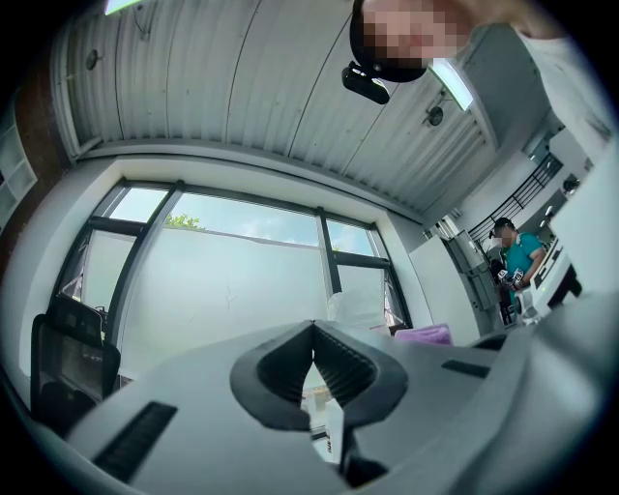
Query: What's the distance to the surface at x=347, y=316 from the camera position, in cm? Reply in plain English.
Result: The surface at x=347, y=316 has a depth from the camera of 53.5 cm.
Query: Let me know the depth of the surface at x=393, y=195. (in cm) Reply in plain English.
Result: From the viewpoint of this photo, the surface at x=393, y=195 is 204.2 cm away.
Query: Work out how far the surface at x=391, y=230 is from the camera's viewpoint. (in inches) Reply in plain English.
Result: The range from the camera to the surface at x=391, y=230 is 70.0 in.
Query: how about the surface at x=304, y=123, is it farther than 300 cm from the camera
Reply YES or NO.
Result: NO.
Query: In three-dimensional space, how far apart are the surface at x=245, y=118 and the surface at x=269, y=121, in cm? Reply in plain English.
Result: The vector from the surface at x=245, y=118 to the surface at x=269, y=121 has a length of 24.6 cm.
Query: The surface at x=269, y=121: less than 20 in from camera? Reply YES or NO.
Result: NO.
